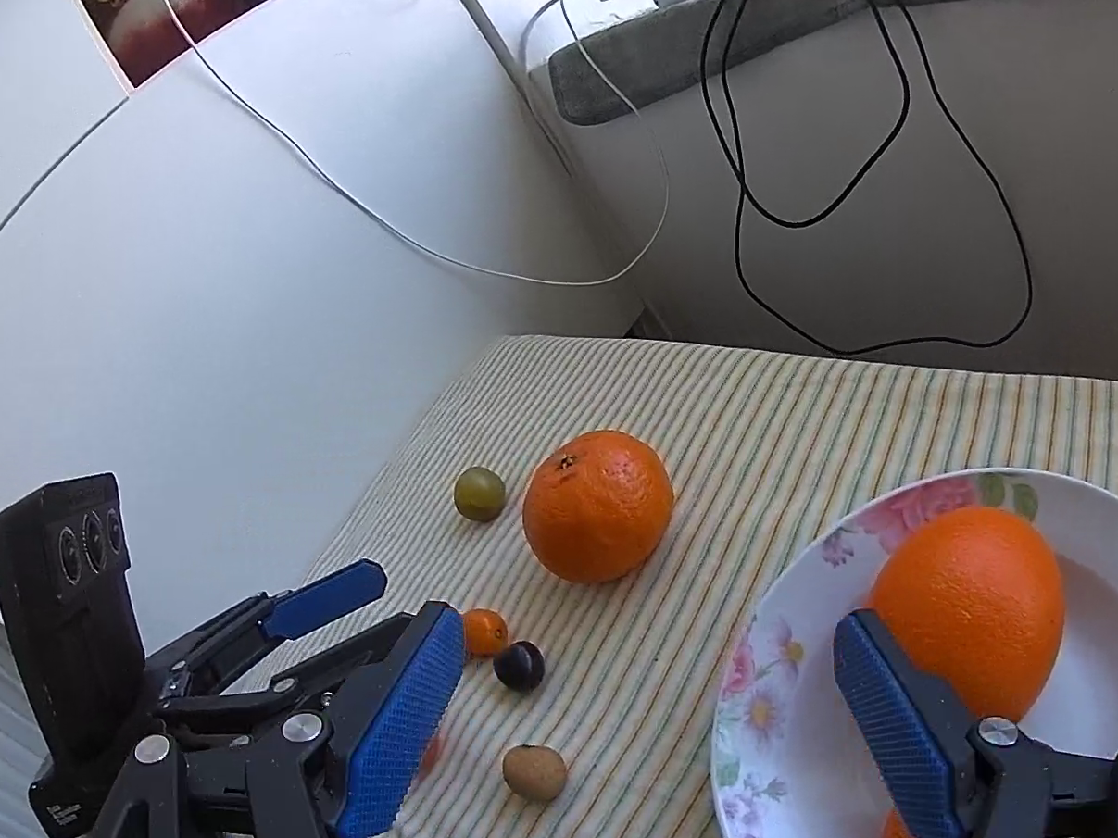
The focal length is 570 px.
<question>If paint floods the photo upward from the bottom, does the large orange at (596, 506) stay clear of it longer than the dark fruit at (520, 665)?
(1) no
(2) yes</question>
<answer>2</answer>
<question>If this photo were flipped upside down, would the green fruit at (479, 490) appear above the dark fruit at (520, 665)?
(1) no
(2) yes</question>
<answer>1</answer>
